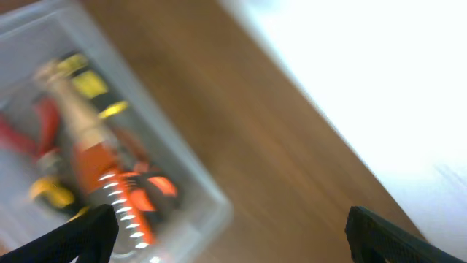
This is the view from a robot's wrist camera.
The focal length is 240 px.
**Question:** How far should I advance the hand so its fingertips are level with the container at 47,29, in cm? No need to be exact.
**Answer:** 23

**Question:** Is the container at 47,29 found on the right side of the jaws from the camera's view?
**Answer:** nope

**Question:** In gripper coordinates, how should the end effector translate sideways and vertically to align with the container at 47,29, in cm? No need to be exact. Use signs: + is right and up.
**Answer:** (-22, 6)

